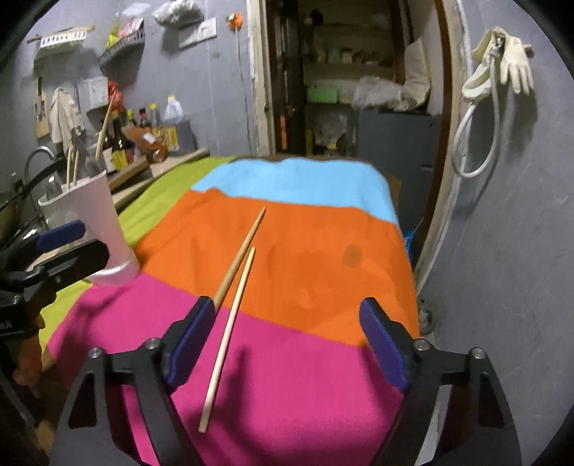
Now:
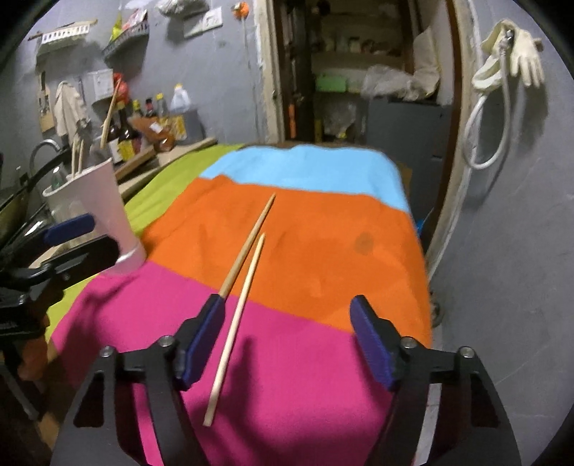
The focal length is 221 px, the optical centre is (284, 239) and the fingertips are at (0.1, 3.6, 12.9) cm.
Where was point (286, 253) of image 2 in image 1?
[276, 266]
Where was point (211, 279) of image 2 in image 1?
[203, 291]
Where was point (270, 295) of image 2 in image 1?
[260, 306]
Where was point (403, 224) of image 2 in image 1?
[391, 236]
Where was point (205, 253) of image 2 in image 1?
[197, 266]
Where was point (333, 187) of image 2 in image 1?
[322, 200]
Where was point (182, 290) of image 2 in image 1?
[174, 301]
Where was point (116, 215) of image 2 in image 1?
[110, 227]
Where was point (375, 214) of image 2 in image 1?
[364, 226]
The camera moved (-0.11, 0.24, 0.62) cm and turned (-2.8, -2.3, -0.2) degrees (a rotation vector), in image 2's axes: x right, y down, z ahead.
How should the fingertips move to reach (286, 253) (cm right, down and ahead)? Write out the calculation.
In image 1: (276, 266)
Lens distortion: small
With the camera's turn undone = (276, 266) rotated by (2.8, 2.3, 0.2) degrees = (285, 255)
Disparity in y = 255 - 253 = 2 px, too small to triangulate
Depth ≈ 22.2 cm
Right of the camera = (x - centre x) * depth / focal length = (286 - 284) * 22.2 / 221 = 0.2 cm
Down from the camera = (y - centre y) * depth / focal length = (253 - 239) * 22.2 / 221 = 1.4 cm
Offset = (right, down, depth) - fingertips = (0.2, 1.4, 22.2) - (0.1, 3.6, 12.9) = (0.1, -2.2, 9.3) cm
Between the fingers? no
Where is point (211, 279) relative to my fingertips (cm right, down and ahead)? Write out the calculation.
In image 1: (203, 291)
Lens distortion: small
With the camera's turn undone = (203, 291) rotated by (2.8, 2.3, 0.2) degrees = (214, 279)
Disparity in x = 214 - 211 = 3 px, too small to triangulate
Depth ≈ 20.3 cm
Right of the camera ≈ -7.1 cm
Down from the camera ≈ 3.9 cm
Offset = (right, down, depth) - fingertips = (-7.1, 3.9, 20.3) - (0.1, 3.6, 12.9) = (-7.2, 0.3, 7.4) cm
Between the fingers? no
